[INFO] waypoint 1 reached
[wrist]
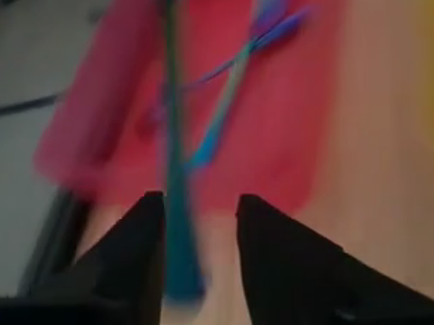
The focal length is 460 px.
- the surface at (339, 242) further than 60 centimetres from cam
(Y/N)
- N.
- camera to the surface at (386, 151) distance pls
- 27 centimetres.
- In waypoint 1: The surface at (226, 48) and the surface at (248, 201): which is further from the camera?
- The surface at (226, 48).
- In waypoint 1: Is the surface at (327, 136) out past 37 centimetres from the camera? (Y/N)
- N.
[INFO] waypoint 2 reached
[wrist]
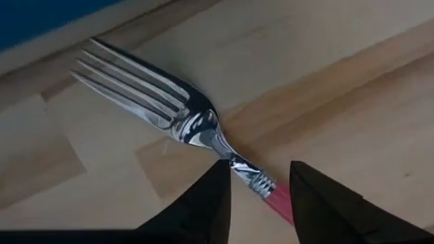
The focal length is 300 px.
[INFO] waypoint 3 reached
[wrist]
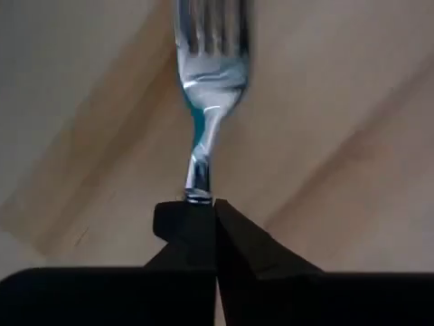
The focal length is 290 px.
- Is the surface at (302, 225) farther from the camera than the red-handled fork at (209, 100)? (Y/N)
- Y.
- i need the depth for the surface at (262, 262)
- 6 centimetres.
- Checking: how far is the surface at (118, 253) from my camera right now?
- 12 centimetres.
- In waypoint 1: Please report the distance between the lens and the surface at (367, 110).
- 29 centimetres.
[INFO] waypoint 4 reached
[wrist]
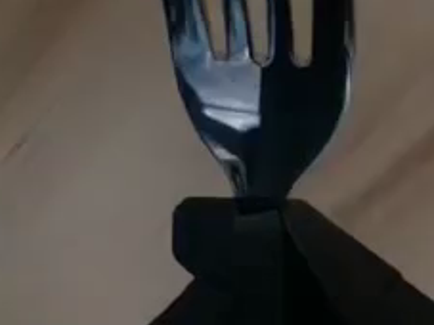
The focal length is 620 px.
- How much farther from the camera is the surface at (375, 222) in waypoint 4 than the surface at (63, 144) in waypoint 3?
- 2 centimetres.
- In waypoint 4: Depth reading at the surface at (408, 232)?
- 13 centimetres.
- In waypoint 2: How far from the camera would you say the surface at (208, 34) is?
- 14 centimetres.
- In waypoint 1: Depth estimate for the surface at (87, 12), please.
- 237 centimetres.
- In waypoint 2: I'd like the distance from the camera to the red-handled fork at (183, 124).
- 14 centimetres.
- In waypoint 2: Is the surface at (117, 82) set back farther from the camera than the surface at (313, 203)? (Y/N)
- Y.
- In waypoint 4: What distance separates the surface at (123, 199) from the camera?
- 13 centimetres.
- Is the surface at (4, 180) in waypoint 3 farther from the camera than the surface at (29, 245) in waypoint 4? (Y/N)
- N.
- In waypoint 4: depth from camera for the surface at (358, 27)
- 11 centimetres.
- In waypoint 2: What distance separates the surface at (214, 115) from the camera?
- 14 centimetres.
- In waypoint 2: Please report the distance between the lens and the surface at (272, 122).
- 14 centimetres.
